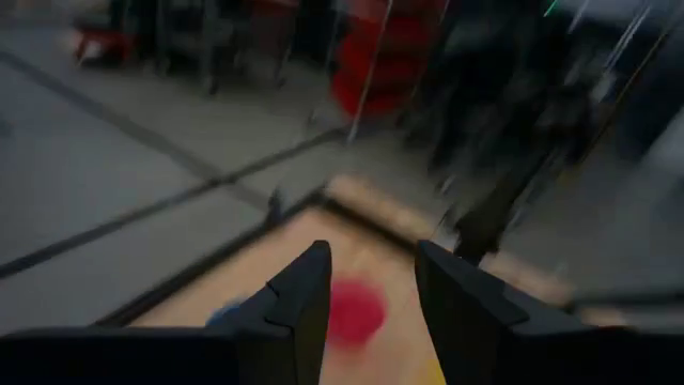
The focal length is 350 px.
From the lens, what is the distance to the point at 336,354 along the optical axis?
52.5 centimetres

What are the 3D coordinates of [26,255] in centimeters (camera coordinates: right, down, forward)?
(-128.5, 23.8, 138.1)

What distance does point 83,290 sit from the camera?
4.354ft

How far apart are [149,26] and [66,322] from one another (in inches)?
128.54

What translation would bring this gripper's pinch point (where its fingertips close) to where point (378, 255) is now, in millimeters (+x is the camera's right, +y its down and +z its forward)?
(66, 112, 660)

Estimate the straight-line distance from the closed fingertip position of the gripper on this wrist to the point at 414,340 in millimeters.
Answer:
542

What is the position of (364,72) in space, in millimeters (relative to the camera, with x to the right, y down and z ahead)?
(166, -1017, 2839)

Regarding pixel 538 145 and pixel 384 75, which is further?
pixel 384 75

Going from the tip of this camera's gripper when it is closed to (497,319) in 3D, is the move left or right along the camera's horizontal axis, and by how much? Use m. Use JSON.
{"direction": "right", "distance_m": 0.017}

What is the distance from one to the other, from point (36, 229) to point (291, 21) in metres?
3.24

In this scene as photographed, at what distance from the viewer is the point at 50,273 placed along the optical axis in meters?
1.35

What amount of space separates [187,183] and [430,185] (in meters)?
1.96

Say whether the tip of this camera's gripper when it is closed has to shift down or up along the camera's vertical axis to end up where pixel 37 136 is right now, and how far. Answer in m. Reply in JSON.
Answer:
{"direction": "up", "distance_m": 0.386}

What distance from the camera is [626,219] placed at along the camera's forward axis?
3.46 meters

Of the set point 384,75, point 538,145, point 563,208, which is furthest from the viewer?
point 563,208

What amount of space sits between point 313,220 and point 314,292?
747mm

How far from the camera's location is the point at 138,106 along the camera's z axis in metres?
2.84

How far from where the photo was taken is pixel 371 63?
9.134 feet

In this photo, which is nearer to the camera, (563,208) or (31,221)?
(31,221)

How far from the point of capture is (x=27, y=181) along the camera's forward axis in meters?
1.75

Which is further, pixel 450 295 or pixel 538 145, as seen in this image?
pixel 538 145

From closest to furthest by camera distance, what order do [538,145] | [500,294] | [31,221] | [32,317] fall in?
[500,294] < [538,145] < [32,317] < [31,221]

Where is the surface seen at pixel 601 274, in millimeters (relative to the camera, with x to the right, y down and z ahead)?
(1815, 554, 2423)

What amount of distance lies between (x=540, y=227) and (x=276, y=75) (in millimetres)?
3619

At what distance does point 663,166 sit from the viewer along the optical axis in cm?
436.8

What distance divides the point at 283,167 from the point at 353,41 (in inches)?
46.66

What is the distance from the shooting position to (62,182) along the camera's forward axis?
181.6 centimetres
